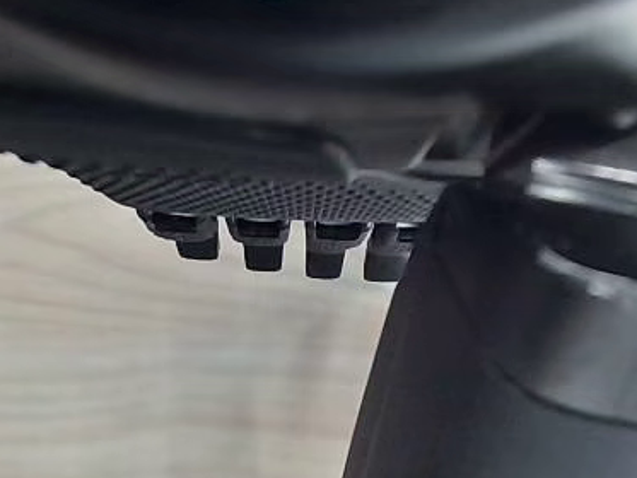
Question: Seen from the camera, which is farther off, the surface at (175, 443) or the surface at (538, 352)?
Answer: the surface at (175, 443)

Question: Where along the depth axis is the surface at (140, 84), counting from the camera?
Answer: 50 millimetres

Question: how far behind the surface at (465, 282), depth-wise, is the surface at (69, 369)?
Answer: 166 millimetres

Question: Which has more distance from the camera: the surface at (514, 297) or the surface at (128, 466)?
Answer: the surface at (128, 466)

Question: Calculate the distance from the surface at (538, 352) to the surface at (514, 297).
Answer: 6 millimetres

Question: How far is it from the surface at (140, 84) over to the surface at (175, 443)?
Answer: 193 millimetres

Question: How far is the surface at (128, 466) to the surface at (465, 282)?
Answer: 202 millimetres

